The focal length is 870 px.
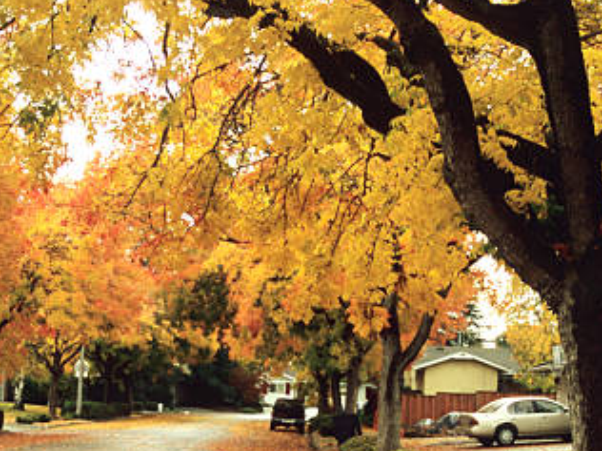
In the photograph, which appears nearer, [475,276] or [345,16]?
[345,16]

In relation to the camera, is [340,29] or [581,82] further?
[340,29]

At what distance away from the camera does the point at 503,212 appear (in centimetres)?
587

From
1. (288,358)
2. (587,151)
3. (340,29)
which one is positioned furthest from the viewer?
(288,358)

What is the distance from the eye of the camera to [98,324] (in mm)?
37070

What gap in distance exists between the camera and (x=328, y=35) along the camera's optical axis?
6711 millimetres

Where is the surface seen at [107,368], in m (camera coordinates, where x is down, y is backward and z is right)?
(9.43, -56.40, -12.76)

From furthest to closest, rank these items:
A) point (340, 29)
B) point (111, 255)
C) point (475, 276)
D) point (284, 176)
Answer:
1. point (111, 255)
2. point (475, 276)
3. point (284, 176)
4. point (340, 29)

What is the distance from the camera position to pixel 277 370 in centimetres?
3089

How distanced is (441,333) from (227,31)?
85.4ft

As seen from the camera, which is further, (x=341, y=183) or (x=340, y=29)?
(x=341, y=183)

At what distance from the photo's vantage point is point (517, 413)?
30.2 metres

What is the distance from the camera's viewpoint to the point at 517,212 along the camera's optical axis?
247 inches

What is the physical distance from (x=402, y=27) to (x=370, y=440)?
1603 cm

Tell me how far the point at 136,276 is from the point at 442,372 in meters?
20.7

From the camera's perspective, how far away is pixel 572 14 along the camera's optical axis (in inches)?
238

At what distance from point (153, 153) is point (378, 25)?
12.8ft

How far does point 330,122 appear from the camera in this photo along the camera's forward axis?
8693 mm

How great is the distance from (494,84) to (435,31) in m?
2.12

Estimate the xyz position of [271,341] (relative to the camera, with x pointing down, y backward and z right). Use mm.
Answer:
(3659, -27287, -933)

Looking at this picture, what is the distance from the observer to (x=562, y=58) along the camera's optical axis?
5.97 meters

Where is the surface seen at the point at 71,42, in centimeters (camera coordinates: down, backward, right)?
(-154, -734, -194)

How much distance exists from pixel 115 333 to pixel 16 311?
36.8 feet
